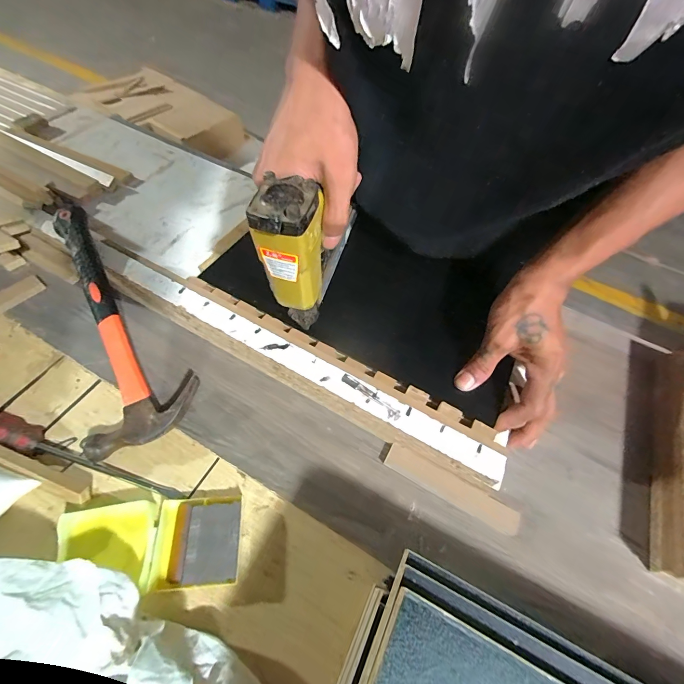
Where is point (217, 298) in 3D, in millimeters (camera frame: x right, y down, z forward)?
(-131, -45, 360)

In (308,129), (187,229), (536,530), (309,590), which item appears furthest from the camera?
(187,229)

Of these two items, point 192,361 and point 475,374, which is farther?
point 192,361

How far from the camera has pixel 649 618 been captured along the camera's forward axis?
0.27 m

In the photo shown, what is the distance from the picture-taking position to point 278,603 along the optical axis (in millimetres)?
261

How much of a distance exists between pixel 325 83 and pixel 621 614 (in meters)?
0.45

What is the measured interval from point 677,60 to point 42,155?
0.85 m

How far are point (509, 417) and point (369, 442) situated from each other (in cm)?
12.9

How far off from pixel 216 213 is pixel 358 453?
0.37 metres

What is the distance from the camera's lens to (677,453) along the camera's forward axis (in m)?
0.32

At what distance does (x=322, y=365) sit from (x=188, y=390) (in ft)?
0.42

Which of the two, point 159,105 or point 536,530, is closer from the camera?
point 536,530

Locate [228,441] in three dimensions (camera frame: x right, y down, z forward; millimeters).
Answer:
(-105, 92, 317)

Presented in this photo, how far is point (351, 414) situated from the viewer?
324 mm

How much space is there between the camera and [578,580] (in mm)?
279

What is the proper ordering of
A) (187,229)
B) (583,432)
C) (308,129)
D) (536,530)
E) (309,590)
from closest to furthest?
1. (308,129)
2. (309,590)
3. (536,530)
4. (583,432)
5. (187,229)

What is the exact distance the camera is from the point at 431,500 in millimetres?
304

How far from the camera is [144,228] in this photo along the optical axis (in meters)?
0.44

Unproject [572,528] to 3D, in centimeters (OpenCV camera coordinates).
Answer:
(20.2, 16.3, 30.0)

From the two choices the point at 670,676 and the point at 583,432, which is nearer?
the point at 670,676

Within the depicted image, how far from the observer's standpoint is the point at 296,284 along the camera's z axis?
0.26m

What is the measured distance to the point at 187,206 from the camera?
0.47 m
